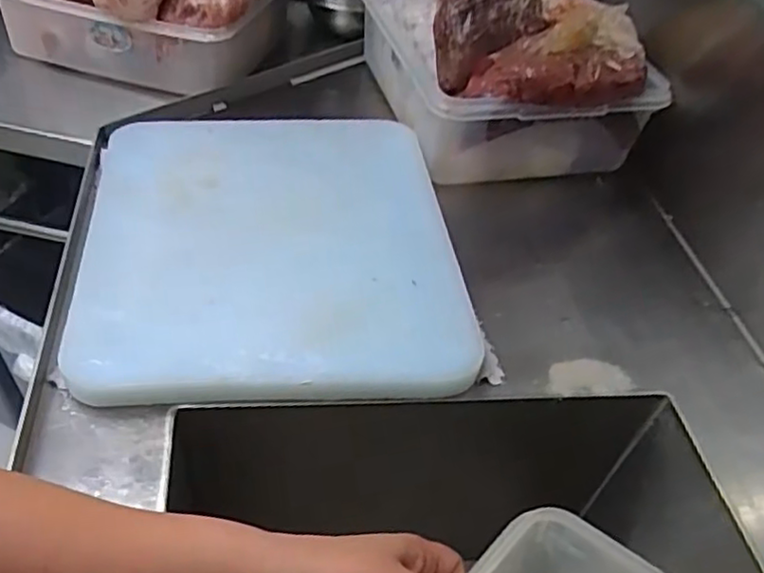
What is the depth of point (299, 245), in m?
0.616
